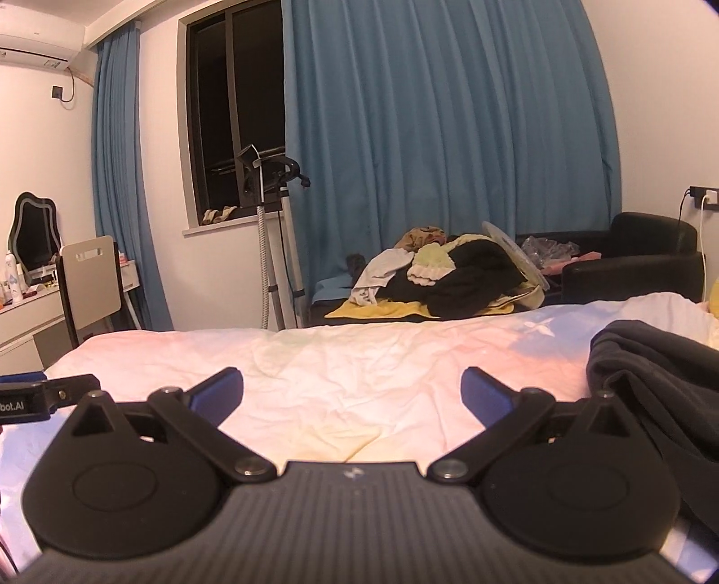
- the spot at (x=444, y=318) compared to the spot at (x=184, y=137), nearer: the spot at (x=444, y=318)
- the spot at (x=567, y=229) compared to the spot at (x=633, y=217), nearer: the spot at (x=633, y=217)
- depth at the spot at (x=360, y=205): 1.5 m
